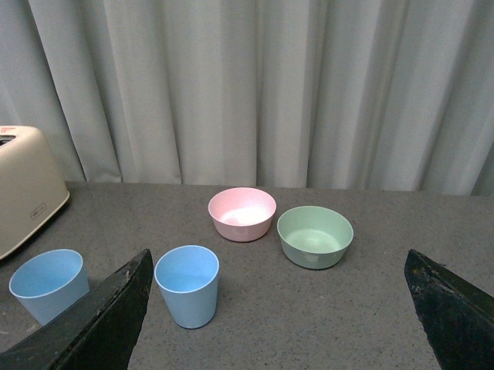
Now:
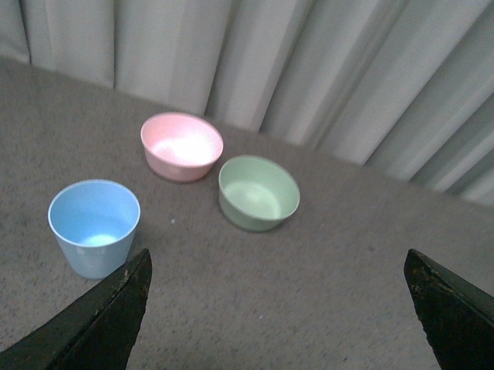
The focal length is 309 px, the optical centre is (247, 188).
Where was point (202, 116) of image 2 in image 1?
[255, 186]
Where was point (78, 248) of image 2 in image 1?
[176, 296]
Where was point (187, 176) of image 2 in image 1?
[252, 235]
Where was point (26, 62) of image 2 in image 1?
[119, 182]
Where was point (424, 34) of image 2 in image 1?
[423, 65]
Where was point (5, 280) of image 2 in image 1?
hidden
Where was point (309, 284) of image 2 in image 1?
[385, 307]
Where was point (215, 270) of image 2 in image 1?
[292, 307]
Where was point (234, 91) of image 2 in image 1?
[276, 159]
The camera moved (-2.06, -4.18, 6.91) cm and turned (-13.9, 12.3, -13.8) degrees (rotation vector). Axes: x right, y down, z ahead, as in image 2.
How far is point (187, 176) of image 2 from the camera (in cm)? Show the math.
In image 1: (252, 235)
Lens distortion: small
Without the rotation = (252, 235) rotated by (13.9, -12.3, 13.8) degrees = (183, 152)
Disparity in y = 152 - 176 = -24 px
Pixels from centre = 152 - 188 = -36 px
Depth = (focal length × move down - pixels from centre × move ahead) / disparity = (309 × (-4.18) - (-36) × 6.91) / (-24) = (-1291.62 - (-248.76)) / (-24) = -1042.86 / (-24) = 43.5 cm
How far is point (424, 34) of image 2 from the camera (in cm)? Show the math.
In image 1: (423, 65)
Lens distortion: small
Without the rotation = (423, 65) rotated by (13.9, -12.3, 13.8) degrees = (390, 28)
Disparity in x = 390 - 424 = -34 px
Pixels from centre = 390 - 247 = 143 px
Depth = (focal length × move right - pixels from centre × move ahead) / disparity = (309 × (-2.06) - 143 × 6.91) / (-34) = (-636.54 - 988.13) / (-34) = -1624.67 / (-34) = 47.8 cm
